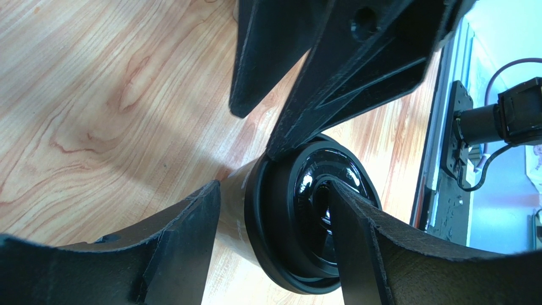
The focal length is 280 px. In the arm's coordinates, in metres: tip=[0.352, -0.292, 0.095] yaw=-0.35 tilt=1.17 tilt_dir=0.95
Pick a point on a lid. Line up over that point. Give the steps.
Lid: at (292, 210)
Going straight down, the gripper lands at: (273, 190)
Error right in the image ≈ -0.002 m
Error up in the image ≈ -0.011 m
Image right, in the arm's axes = (cos(yaw), sin(yaw)) = (cos(-0.35), sin(-0.35)) = (0.939, -0.343)
Image up, in the arm's axes = (-sin(yaw), cos(yaw)) = (0.343, 0.939)
Move = error right × image right + error up × image up = -0.002 × (0.939, -0.343) + (-0.011) × (0.343, 0.939) = (-0.006, -0.010) m
Goal = tip + move = (0.352, -0.292) + (-0.006, -0.010) = (0.346, -0.302) m
Length of the move = √((-0.006)² + (-0.010)²) = 0.012 m
Lined up before moving (within 0.02 m)? 0.012 < 0.02, so yes
